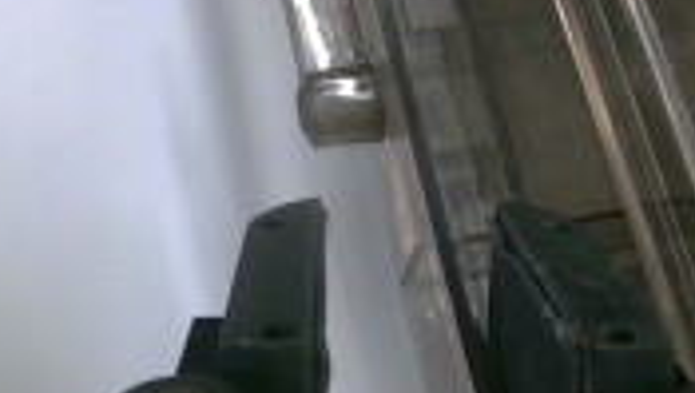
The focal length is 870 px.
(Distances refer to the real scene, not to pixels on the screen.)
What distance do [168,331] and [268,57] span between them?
7.4cm

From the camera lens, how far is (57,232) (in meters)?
0.201

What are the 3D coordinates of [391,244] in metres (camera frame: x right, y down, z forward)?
(0.010, 0.011, 0.205)

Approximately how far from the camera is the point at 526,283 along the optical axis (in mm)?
88

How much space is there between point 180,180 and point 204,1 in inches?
2.01

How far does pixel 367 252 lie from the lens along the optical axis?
20.4 cm

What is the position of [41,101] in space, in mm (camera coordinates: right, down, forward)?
(-76, -24, 214)

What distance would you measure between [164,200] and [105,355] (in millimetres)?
39

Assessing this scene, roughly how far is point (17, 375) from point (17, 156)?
5.3 cm

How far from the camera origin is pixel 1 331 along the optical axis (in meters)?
0.192

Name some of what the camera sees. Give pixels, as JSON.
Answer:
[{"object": "clear knob", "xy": [327, 61]}]

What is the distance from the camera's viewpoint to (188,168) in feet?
0.687

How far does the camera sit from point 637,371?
2.92 inches

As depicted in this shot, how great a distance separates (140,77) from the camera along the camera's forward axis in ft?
0.715

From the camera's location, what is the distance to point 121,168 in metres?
0.208
